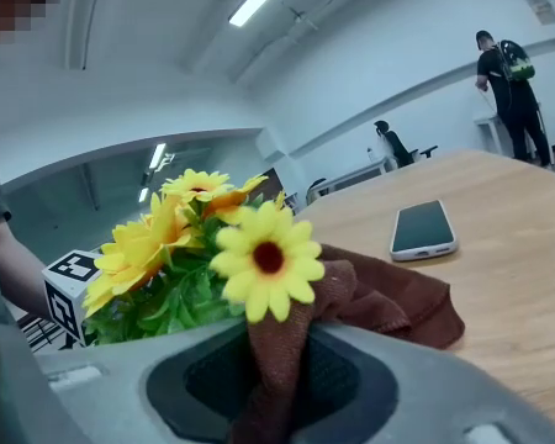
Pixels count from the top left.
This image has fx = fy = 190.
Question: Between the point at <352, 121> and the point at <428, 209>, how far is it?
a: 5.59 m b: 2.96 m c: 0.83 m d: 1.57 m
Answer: b

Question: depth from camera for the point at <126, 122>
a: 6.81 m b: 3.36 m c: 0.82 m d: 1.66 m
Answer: d

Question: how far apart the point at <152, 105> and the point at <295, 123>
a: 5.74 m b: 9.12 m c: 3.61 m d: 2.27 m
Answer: d

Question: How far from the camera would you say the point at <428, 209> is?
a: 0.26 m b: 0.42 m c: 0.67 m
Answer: a

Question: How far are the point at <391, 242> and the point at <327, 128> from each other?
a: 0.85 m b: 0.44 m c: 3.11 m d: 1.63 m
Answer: c

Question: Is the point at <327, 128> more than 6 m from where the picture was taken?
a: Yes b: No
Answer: b

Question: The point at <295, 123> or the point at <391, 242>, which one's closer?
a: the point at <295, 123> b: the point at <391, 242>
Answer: b

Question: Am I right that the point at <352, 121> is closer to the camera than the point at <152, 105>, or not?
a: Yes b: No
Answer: b

